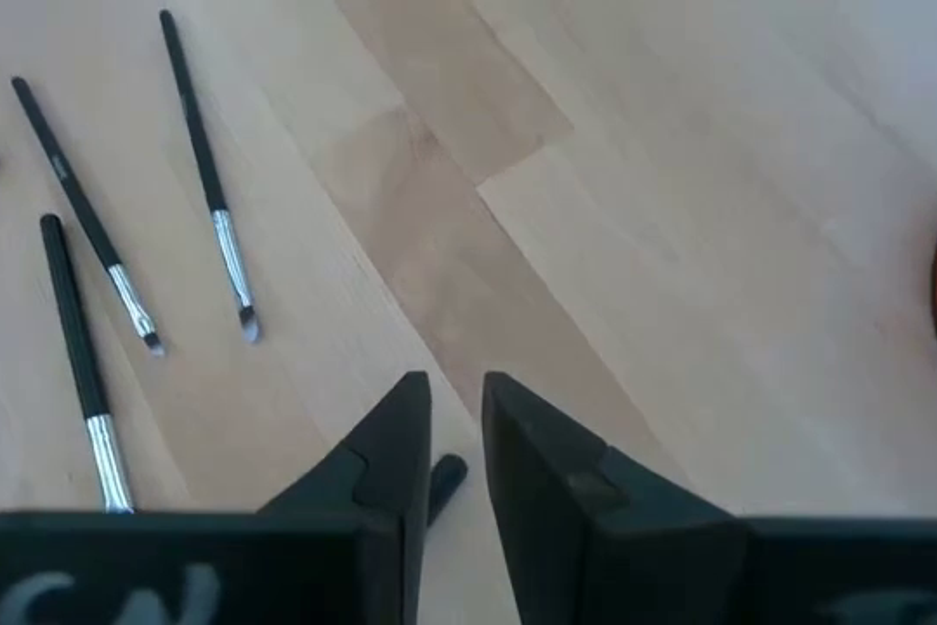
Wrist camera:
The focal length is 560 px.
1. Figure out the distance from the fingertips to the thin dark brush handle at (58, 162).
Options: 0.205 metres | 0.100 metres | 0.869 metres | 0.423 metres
0.205 metres
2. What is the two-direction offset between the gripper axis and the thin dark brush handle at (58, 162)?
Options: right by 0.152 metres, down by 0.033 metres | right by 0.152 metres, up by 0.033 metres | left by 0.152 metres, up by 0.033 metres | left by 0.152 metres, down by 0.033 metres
left by 0.152 metres, up by 0.033 metres
